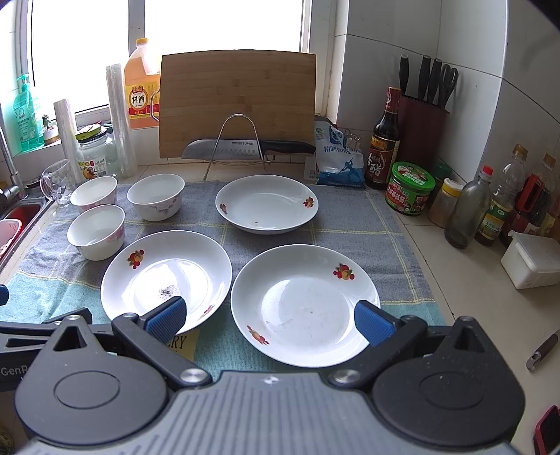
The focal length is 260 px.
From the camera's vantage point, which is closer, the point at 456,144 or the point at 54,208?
the point at 456,144

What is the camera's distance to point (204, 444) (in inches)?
1.39

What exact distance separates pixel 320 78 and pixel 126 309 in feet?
2.261

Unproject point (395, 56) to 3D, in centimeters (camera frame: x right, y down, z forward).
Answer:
(30.0, -43.8, 46.9)

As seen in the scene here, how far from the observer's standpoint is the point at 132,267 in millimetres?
364

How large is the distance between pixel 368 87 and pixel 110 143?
0.659m

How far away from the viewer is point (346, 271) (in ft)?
1.219

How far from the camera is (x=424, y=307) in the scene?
34.0 centimetres

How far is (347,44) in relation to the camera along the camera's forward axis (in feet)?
1.537

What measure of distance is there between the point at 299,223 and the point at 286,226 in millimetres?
24

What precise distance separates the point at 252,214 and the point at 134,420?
46.0 cm

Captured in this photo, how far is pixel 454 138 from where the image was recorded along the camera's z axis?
1.515 ft

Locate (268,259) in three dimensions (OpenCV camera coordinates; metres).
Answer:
(-0.002, 0.029, 0.374)

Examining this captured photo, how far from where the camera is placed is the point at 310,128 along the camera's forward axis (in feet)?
1.847

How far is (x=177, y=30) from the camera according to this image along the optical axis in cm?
54.3

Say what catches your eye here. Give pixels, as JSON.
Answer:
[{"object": "white box", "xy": [532, 261]}, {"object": "wire rack", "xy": [217, 141]}]

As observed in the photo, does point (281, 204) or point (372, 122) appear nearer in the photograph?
point (281, 204)

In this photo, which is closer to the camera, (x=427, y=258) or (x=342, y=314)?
(x=342, y=314)
